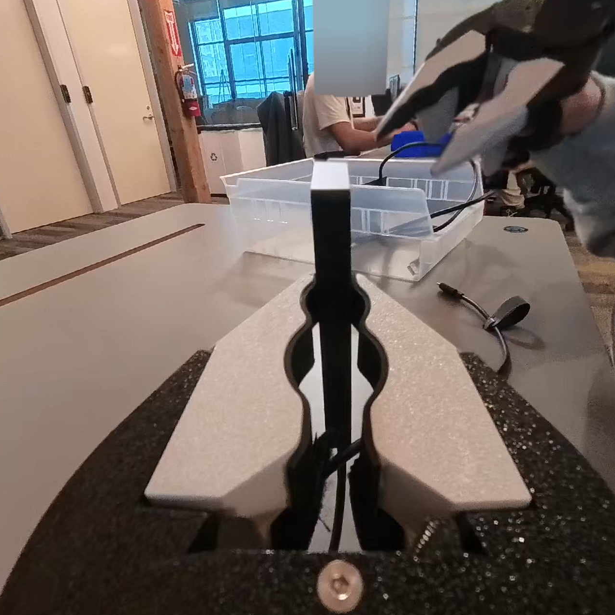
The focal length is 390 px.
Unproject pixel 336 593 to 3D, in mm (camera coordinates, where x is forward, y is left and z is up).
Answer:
(52, -4, -39)

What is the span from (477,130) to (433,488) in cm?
23.2

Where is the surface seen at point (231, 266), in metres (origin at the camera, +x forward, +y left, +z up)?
(0.512, 0.094, 0.052)

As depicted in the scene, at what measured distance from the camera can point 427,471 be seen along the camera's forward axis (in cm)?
6.6

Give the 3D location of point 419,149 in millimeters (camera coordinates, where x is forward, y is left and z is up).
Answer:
(1416, -422, 580)

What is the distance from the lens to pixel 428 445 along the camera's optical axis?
70 mm

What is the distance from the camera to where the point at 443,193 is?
1.844 feet

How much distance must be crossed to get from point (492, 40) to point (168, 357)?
338 millimetres

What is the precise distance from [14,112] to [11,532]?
458.6 centimetres

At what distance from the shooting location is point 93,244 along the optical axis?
0.651 m

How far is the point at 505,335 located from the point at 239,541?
1.023 ft

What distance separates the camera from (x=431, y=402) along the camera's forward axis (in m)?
0.079

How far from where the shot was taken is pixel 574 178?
0.311 metres

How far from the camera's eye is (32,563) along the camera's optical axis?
0.058 m

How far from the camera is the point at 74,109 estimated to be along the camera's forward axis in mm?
4056

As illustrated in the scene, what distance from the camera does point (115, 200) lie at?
4578 mm
